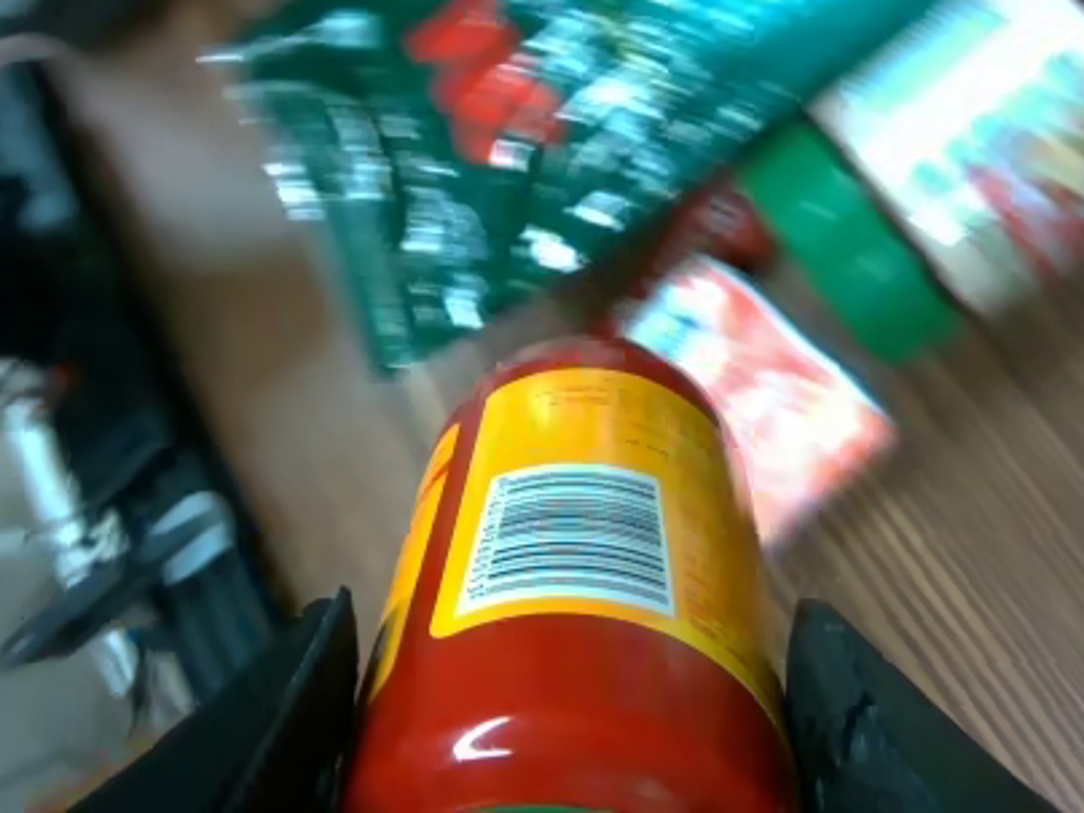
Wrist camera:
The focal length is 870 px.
> The green lid at (841, 240) width in inches?
Approximately 0.9 inches.
> how far away is the green lid at (841, 240) from the camera in this shot
(in inches)
Approximately 8.2 inches.
> Estimate the physical length of the green lid at (841, 240) from the picture. (in inches)
Approximately 2.7 inches.
